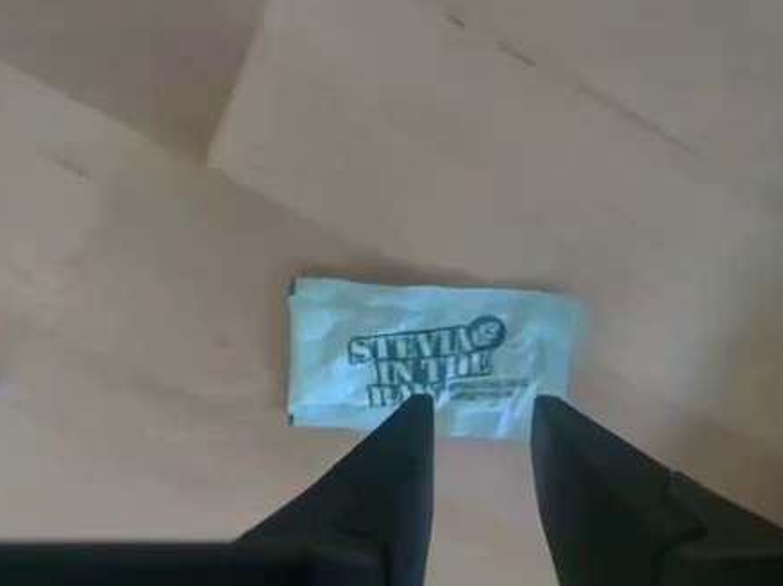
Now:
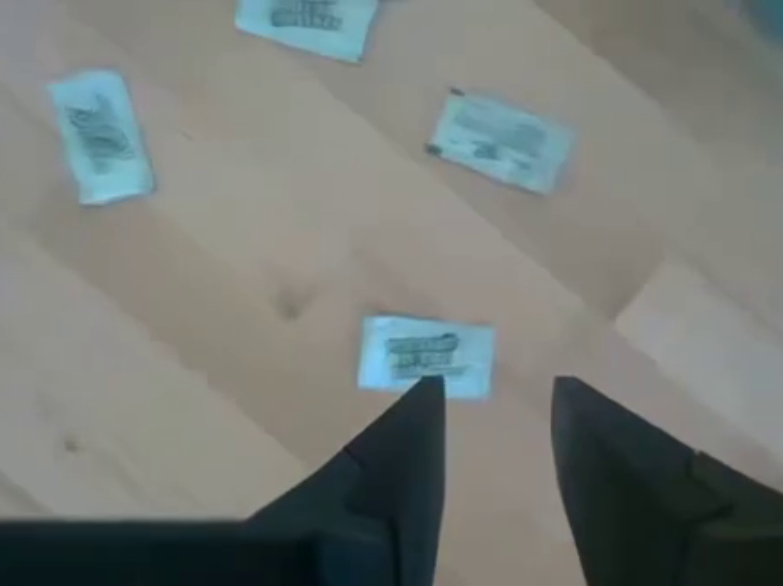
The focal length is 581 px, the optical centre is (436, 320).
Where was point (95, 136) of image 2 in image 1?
out of view
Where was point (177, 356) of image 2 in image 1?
out of view
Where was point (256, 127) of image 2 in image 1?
out of view
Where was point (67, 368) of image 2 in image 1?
out of view
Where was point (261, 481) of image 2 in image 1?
out of view
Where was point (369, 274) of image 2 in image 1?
out of view
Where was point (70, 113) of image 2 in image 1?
out of view
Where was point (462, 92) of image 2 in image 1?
out of view
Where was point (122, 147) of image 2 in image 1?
out of view
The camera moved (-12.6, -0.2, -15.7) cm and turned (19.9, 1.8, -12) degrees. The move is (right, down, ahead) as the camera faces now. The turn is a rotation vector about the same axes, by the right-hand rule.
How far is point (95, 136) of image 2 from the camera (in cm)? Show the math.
In image 1: out of view, so can't triangulate
Estimated depth ≈ 26.7 cm
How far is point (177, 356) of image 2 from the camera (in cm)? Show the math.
In image 1: out of view, so can't triangulate
Estimated depth ≈ 26.6 cm
